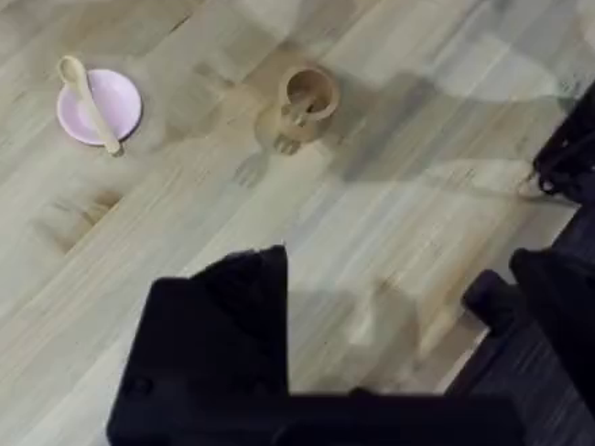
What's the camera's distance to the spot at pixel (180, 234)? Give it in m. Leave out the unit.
0.475
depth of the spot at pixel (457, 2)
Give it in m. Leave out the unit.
0.567
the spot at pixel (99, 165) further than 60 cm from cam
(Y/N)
N
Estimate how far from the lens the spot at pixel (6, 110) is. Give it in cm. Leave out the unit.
47.8
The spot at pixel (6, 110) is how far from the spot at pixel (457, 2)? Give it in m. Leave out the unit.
0.499
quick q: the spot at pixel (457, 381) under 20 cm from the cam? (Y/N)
N
